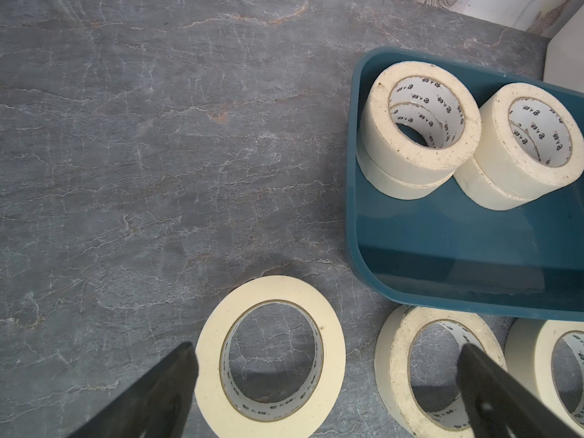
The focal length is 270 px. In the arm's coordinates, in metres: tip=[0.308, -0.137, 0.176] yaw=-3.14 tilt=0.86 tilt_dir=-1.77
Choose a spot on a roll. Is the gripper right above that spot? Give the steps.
Roll: pixel (249, 423)
Where the gripper would land: (284, 331)
Gap right in the picture ~ -0.025 m
Gap up in the picture ~ -0.055 m
Picture right, in the arm's axes = (cos(yaw), sin(yaw)) = (cos(-3.14), sin(-3.14)) = (-1.000, -0.002)
Picture up, in the arm's axes = (-sin(yaw), cos(yaw)) = (0.002, -1.000)
Move = gap right * picture right + gap up * picture up = -0.025 * (-1.000, -0.002) + (-0.055) * (0.002, -1.000) = (0.025, 0.055) m
Target = tip + move = (0.308, -0.137) + (0.025, 0.055) = (0.333, -0.082) m
Length of the move = sqrt(0.025**2 + 0.055**2) = 0.060 m
Lined up (within 0.02 m)? 0.060 >= 0.02, so no
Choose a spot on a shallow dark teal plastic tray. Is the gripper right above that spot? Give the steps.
Shallow dark teal plastic tray: pixel (572, 256)
Where the gripper would land: (284, 331)
Gap right in the picture ~ 0.347 m
Gap up in the picture ~ 0.076 m
Picture right, in the arm's axes = (cos(yaw), sin(yaw)) = (cos(-3.14), sin(-3.14)) = (-1.000, -0.002)
Picture up, in the arm's axes = (-sin(yaw), cos(yaw)) = (0.002, -1.000)
Move = gap right * picture right + gap up * picture up = 0.347 * (-1.000, -0.002) + 0.076 * (0.002, -1.000) = (-0.347, -0.077) m
Target = tip + move = (0.308, -0.137) + (-0.347, -0.077) = (-0.039, -0.214) m
Length of the move = sqrt((-0.347)**2 + (-0.077)**2) = 0.355 m
Lined up (within 0.02 m)? 0.355 >= 0.02, so no
